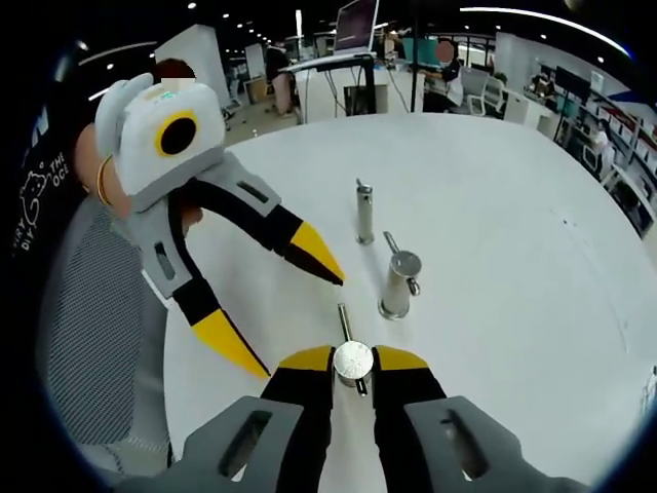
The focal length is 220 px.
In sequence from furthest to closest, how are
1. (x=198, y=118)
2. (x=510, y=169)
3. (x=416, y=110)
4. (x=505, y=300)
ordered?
(x=416, y=110), (x=510, y=169), (x=505, y=300), (x=198, y=118)

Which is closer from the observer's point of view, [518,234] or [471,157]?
[518,234]

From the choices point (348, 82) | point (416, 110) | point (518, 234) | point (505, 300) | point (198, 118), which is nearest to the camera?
point (198, 118)

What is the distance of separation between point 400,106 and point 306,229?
2.144 meters

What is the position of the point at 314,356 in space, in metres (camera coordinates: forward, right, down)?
(0.097, -0.013, 0.052)

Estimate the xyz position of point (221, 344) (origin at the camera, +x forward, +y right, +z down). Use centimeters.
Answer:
(9.5, -6.4, 5.0)

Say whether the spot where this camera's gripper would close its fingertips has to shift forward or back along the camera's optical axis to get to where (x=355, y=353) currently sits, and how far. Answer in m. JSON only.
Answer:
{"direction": "back", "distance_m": 0.026}

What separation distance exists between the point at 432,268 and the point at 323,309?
0.108m

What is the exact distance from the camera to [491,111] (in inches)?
89.08

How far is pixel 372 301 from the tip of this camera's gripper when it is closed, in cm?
6.3

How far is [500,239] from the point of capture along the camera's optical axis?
0.209 meters

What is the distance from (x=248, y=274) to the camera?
20.8 cm

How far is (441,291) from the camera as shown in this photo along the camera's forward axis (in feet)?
0.590

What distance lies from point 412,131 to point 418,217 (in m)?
0.281

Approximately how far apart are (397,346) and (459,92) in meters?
2.384

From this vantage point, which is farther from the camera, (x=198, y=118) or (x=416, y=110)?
(x=416, y=110)

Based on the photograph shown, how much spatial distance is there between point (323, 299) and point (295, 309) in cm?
2.7

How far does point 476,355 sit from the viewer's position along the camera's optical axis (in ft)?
0.454

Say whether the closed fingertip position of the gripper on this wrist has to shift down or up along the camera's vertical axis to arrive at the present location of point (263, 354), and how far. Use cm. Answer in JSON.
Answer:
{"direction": "down", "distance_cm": 2.4}

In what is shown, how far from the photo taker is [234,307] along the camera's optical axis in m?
0.185

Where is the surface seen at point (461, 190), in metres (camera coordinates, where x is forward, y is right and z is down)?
(0.268, 0.169, -0.086)

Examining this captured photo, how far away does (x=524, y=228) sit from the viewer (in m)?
0.216

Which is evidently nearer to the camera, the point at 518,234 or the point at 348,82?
the point at 518,234

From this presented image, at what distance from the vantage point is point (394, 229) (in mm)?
230

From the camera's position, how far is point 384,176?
29.7cm

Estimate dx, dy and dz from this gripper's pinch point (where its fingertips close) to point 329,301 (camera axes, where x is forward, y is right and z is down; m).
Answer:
(0.059, -0.015, -0.018)

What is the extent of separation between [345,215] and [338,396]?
18.8cm
